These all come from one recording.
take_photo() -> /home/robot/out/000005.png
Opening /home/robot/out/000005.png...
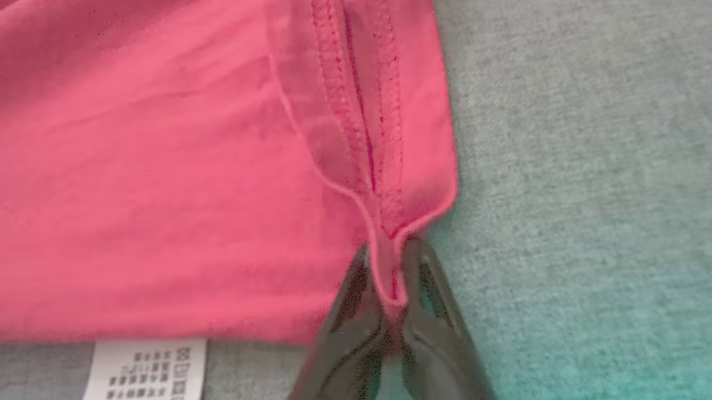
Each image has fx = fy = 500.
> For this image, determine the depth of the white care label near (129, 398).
about 99 mm
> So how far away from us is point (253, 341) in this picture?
about 99 mm
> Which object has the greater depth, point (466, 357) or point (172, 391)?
point (172, 391)
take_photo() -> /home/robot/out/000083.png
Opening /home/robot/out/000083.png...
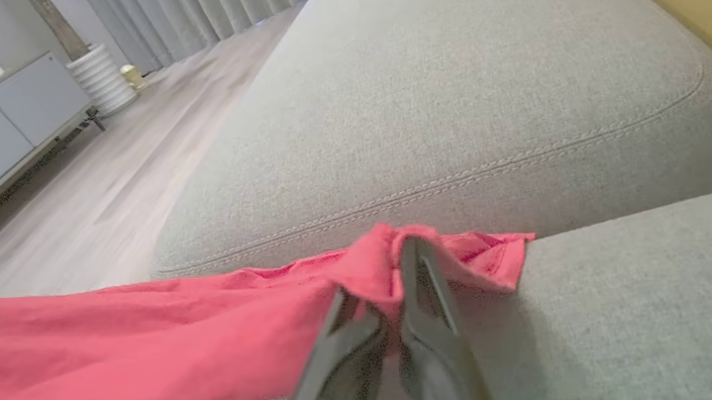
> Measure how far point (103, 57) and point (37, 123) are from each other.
about 759 mm
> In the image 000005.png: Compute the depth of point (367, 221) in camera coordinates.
about 98 mm
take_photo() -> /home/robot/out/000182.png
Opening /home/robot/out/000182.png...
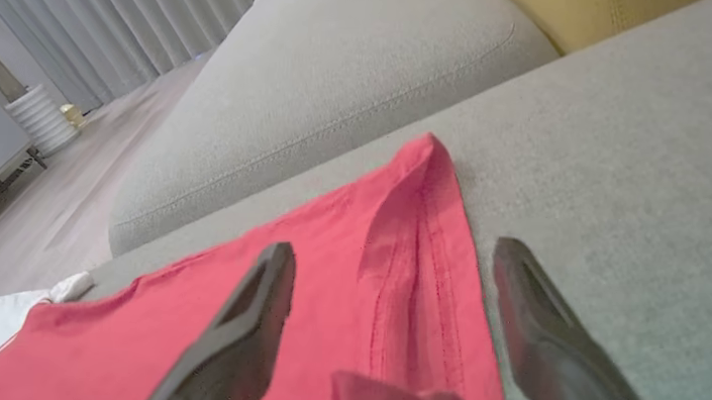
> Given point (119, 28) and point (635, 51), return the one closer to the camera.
point (635, 51)
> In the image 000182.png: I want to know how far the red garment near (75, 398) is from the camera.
about 236 mm
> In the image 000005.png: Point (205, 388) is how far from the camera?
about 97 mm
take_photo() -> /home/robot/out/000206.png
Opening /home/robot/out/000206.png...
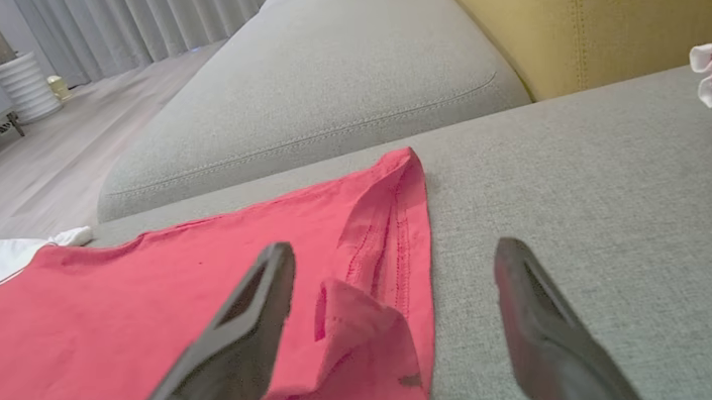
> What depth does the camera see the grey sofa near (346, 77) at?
about 622 mm
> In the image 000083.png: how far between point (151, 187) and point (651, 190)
about 1700 mm
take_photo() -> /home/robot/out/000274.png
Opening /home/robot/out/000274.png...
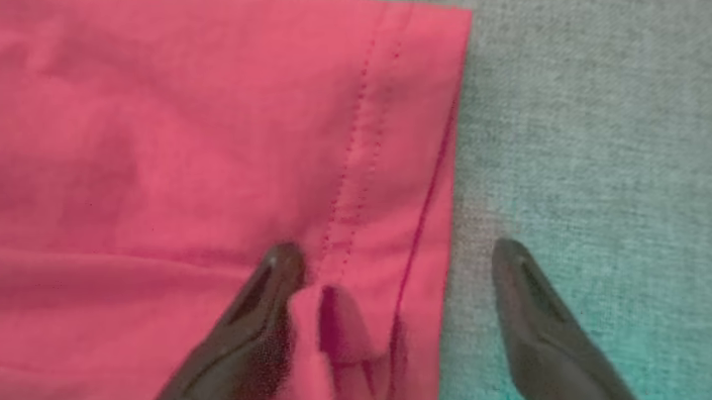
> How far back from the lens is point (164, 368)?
about 94 mm
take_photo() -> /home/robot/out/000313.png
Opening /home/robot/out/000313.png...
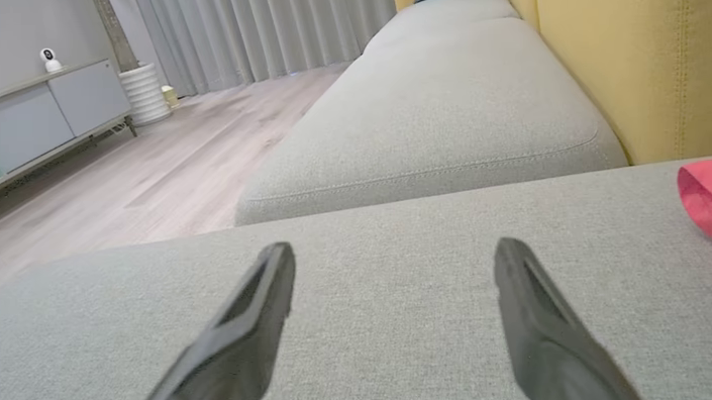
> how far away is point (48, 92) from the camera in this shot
about 2633 mm
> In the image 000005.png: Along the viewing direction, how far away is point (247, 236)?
about 109 mm
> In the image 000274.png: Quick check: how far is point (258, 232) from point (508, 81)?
about 62 mm
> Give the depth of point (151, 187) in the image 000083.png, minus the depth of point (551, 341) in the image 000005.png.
1686 mm
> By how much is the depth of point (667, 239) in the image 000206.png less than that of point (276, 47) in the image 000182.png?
512 mm
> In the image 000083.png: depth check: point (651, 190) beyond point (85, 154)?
nope
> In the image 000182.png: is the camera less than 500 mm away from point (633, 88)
yep
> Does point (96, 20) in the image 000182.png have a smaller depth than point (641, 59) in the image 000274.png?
nope
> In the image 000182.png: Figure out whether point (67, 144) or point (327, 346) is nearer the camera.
point (327, 346)
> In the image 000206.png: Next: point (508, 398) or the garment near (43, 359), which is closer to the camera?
point (508, 398)
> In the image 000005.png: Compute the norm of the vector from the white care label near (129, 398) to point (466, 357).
about 69 mm
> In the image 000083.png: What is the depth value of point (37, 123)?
about 2567 mm
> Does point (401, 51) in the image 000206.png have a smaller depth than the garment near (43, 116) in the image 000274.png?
nope
